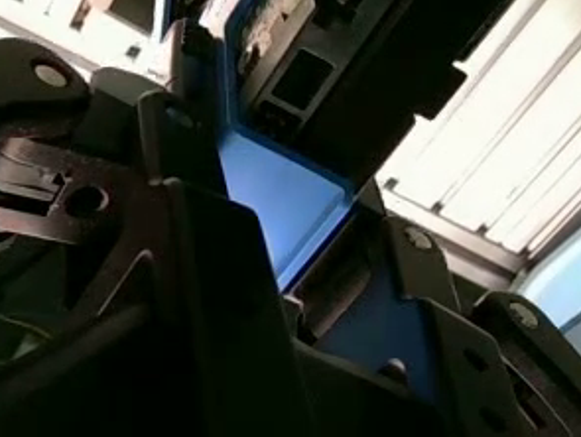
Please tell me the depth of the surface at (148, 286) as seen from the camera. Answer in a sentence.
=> The camera is 0.090 metres from the surface at (148, 286).
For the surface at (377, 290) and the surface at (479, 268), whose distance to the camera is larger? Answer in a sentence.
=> My answer is the surface at (479, 268).
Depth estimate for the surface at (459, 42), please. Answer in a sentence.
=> The surface at (459, 42) sits about 0.125 metres away.
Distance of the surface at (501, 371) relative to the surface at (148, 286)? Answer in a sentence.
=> It's about 0.047 metres.
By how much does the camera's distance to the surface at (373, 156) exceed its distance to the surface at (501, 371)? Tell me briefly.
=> Something like 0.031 metres.
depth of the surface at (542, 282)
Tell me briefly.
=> Approximately 0.565 metres.
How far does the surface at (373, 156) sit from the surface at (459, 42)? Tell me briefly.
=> Approximately 0.024 metres.
